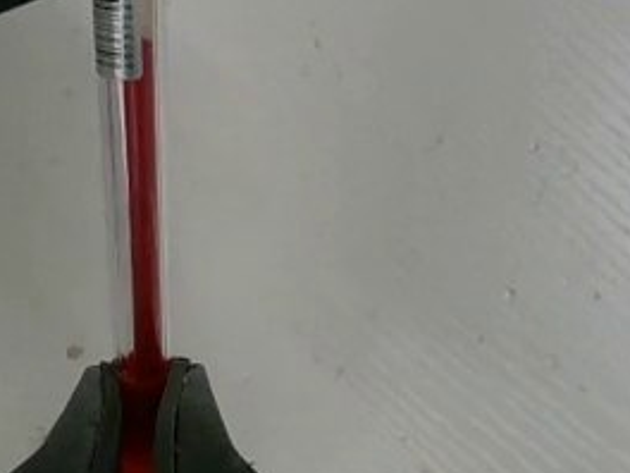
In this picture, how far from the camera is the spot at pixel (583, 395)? approx. 10.0 inches
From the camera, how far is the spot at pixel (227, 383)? approx. 10.6 inches
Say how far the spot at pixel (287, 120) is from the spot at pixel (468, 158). approx. 2.0 inches
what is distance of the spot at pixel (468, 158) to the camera approx. 10.3 inches
